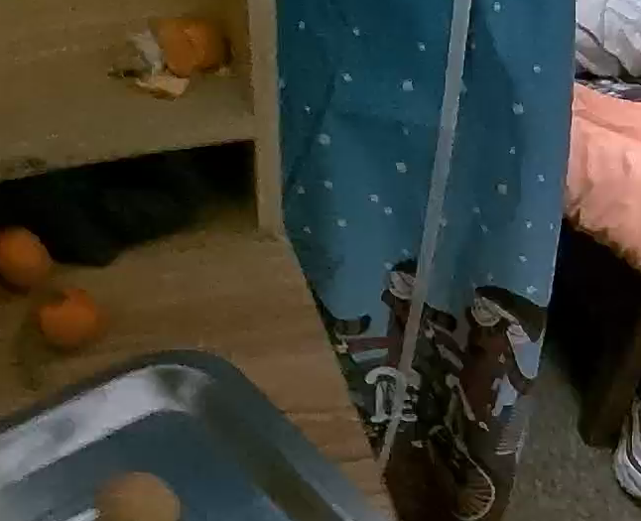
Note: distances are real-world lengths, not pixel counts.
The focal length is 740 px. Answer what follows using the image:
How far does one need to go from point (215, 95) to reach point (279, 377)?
0.174 metres

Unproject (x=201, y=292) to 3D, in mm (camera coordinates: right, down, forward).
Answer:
(-55, 14, 344)

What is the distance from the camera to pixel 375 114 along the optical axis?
0.486 m

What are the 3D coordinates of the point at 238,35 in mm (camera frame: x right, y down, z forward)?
(-41, -125, 392)

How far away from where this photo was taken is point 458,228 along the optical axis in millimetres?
527

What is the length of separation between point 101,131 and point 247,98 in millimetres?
77

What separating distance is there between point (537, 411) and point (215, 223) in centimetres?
105.0

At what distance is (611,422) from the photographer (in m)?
1.215

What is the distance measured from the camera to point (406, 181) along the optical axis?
0.514 metres

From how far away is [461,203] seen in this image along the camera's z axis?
51.5cm

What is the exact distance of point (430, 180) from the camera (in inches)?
20.09

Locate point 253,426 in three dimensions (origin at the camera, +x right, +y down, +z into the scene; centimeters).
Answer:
(-2.3, 5.8, 25.5)

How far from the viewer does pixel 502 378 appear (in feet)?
1.892

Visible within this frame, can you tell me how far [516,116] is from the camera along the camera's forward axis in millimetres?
471

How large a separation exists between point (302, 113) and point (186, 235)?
0.144m

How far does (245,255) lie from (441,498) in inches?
15.74

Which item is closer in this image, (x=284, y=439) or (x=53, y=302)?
(x=284, y=439)

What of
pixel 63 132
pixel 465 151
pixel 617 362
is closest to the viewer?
pixel 63 132

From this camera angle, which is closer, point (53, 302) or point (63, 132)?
point (53, 302)

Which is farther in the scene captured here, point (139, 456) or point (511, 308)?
point (511, 308)

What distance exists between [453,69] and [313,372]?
0.253 m

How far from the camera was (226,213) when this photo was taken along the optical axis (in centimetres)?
41.0

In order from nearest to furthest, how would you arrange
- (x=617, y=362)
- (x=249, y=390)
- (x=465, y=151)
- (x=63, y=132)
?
(x=249, y=390)
(x=63, y=132)
(x=465, y=151)
(x=617, y=362)
